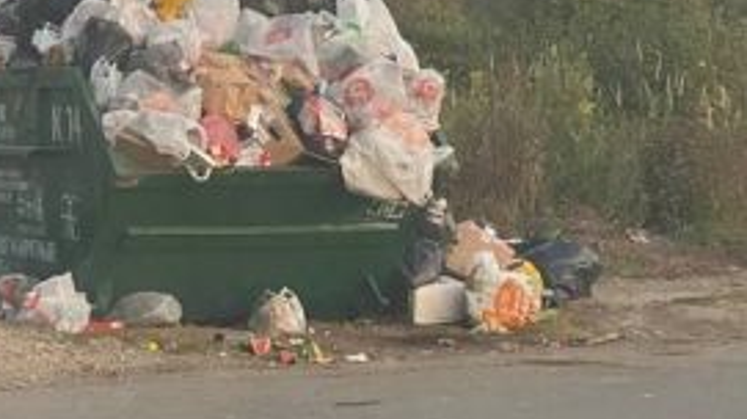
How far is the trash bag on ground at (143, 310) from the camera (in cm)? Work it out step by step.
Edge pixels: (112, 310), (183, 310)
Physical size: about 37.8 cm
Apparent size = 183 - 112 = 71 px
Focal length: about 2200 px
Depth = focal length * physical size / apparent size = 2200 * 37.8 / 71 = 1171.3 cm
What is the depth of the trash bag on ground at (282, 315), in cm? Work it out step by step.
Edge pixels: (285, 286), (285, 344)
Physical size: about 30.6 cm
Apparent size = 344 - 286 = 58 px
Depth = focal length * physical size / apparent size = 2200 * 30.6 / 58 = 1160.7 cm
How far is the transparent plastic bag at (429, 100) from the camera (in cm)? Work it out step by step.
Edge pixels: (430, 68), (430, 132)
Physical size: about 37.7 cm
Apparent size = 132 - 68 = 64 px
Depth = focal length * physical size / apparent size = 2200 * 37.7 / 64 = 1295.9 cm
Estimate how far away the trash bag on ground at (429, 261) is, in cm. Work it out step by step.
Edge pixels: (425, 235), (425, 285)
Physical size: about 27.9 cm
Apparent size = 285 - 235 = 50 px
Depth = focal length * physical size / apparent size = 2200 * 27.9 / 50 = 1227.6 cm
